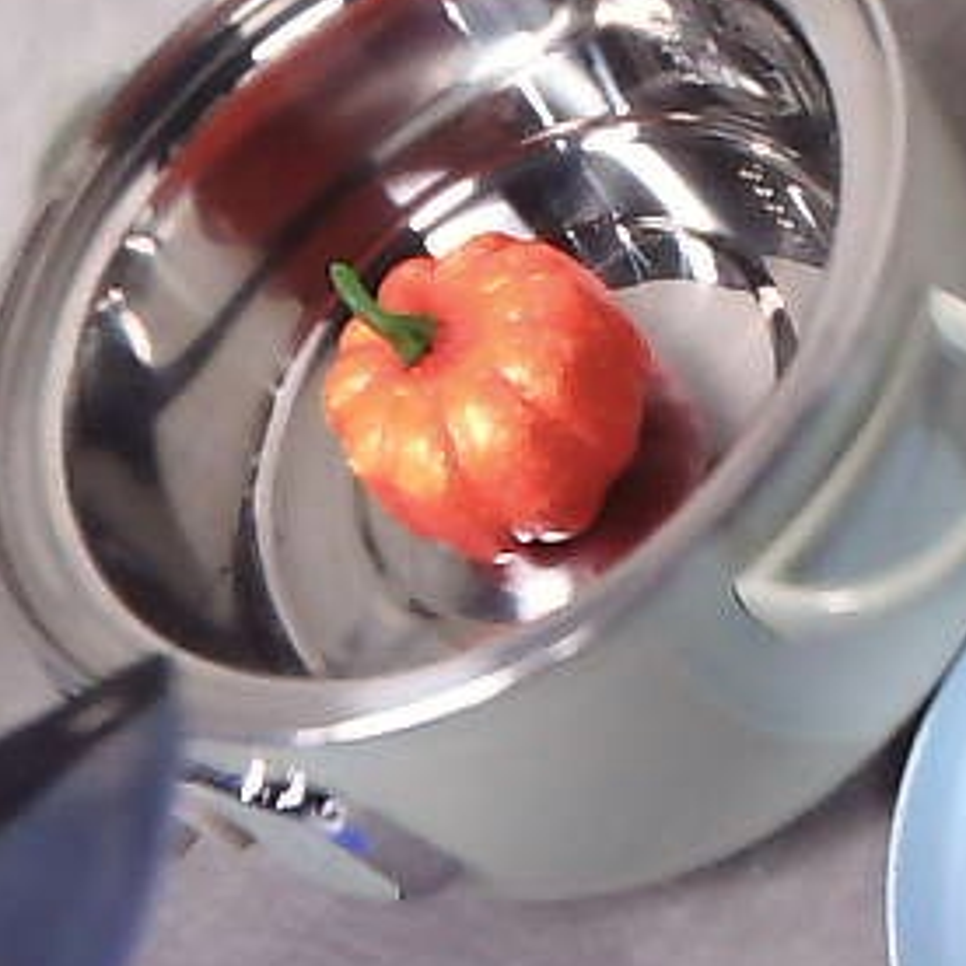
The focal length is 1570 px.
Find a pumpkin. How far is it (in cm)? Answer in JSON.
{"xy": [488, 390], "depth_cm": 36.5}
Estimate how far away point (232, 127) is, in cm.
41.7
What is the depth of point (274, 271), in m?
0.439
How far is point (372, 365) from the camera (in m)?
0.384
